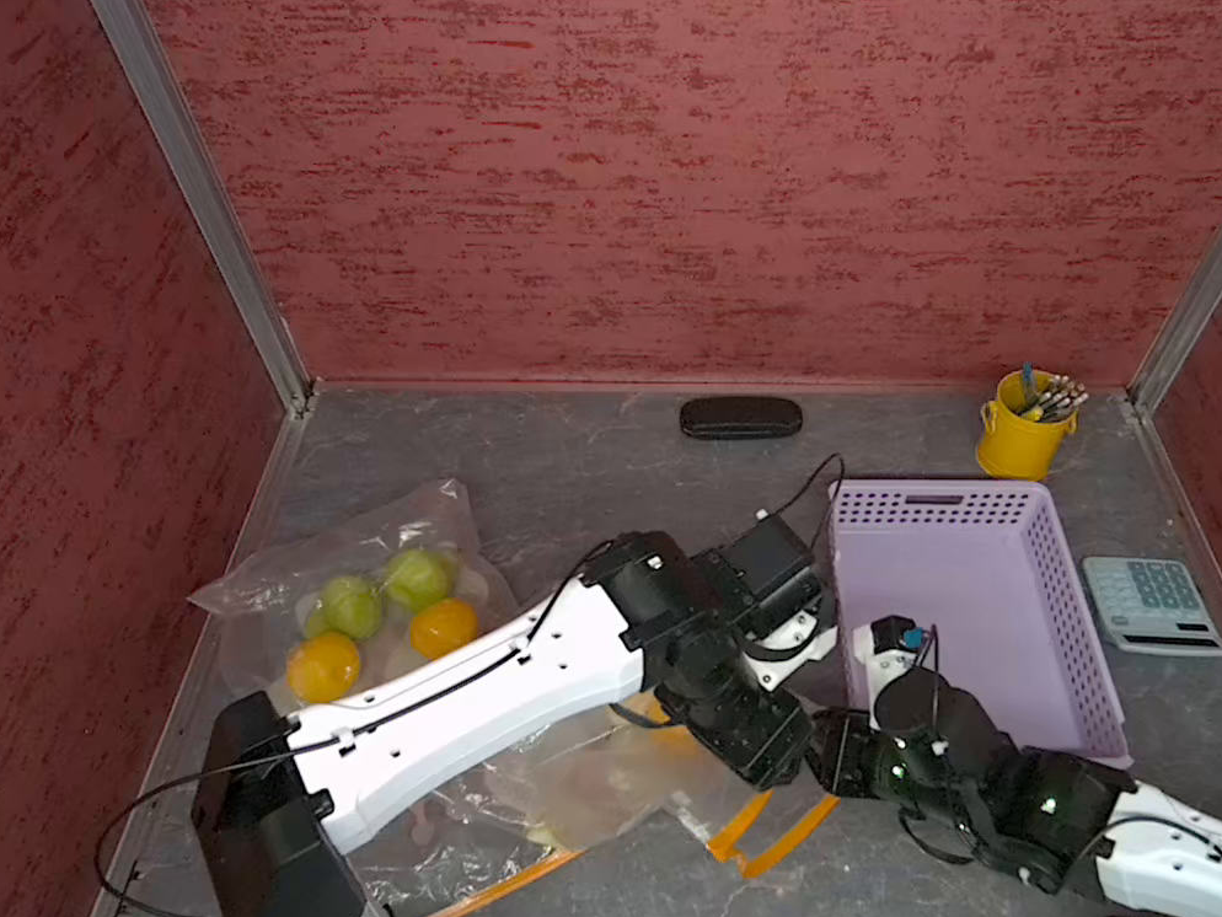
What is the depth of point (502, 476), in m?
1.15
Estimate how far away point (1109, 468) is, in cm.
116.4
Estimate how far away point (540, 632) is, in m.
0.49
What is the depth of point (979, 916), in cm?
81.3
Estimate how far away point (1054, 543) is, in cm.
99.6
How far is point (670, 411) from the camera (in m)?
1.21
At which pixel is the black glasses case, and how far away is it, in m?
(705, 414), 1.185 m
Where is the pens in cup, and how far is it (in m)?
(1046, 397), 0.994 m
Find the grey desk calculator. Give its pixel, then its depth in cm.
(1147, 606), 99.8 cm
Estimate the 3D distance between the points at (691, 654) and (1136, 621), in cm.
68.0
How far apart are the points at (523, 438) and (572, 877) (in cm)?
56.2
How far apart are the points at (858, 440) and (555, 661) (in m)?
0.78
